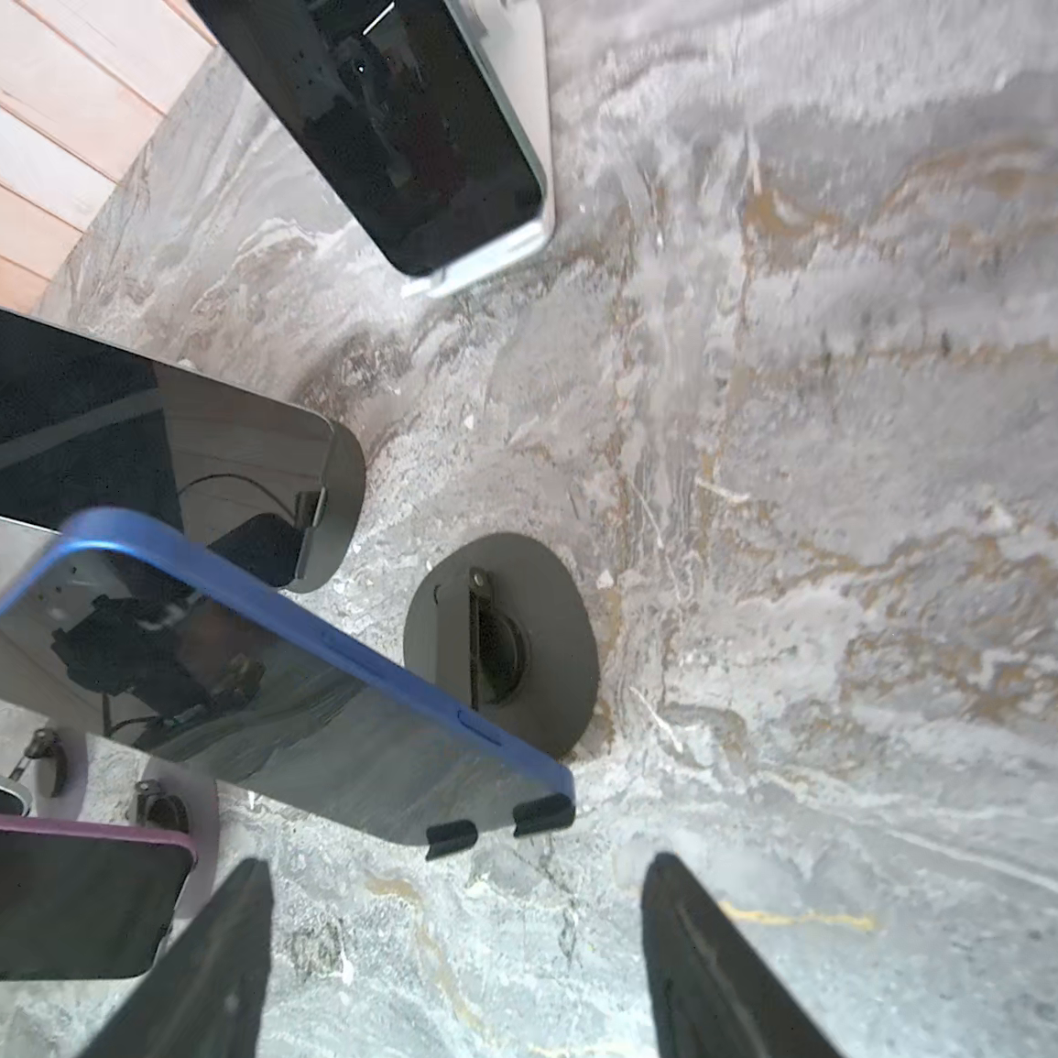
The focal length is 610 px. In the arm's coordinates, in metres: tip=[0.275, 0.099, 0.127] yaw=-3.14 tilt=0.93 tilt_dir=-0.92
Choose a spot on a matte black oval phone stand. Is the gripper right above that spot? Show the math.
Matte black oval phone stand: at (532, 610)
Where the gripper would land: (688, 790)
Error right in the image ≈ -0.050 m
Error up in the image ≈ 0.053 m
Image right, in the arm's axes = (cos(yaw), sin(yaw)) = (cos(-3.14), sin(-3.14)) = (-1.000, -0.002)
Image up, in the arm's axes = (-sin(yaw), cos(yaw)) = (0.002, -1.000)
Move = error right × image right + error up × image up = -0.050 × (-1.000, -0.002) + 0.053 × (0.002, -1.000) = (0.050, -0.053) m
New position = tip + move = (0.275, 0.099) + (0.050, -0.053) = (0.325, 0.046) m
Length of the move = √(0.050² + (-0.053)²) = 0.073 m
Lined up (within 0.02 m)? 0.073 ≥ 0.02, so no
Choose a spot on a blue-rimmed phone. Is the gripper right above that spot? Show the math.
Blue-rimmed phone: at (265, 685)
Where the gripper would land: (688, 790)
Error right in the image ≈ -0.047 m
Error up in the image ≈ 0.028 m
Image right, in the arm's axes = (cos(yaw), sin(yaw)) = (cos(-3.14), sin(-3.14)) = (-1.000, -0.002)
Image up, in the arm's axes = (-sin(yaw), cos(yaw)) = (0.002, -1.000)
Move = error right × image right + error up × image up = -0.047 × (-1.000, -0.002) + 0.028 × (0.002, -1.000) = (0.047, -0.028) m
New position = tip + move = (0.275, 0.099) + (0.047, -0.028) = (0.322, 0.071) m
Length of the move = √(0.047² + (-0.028)²) = 0.055 m
Lined up (within 0.02 m)? 0.055 ≥ 0.02, so no
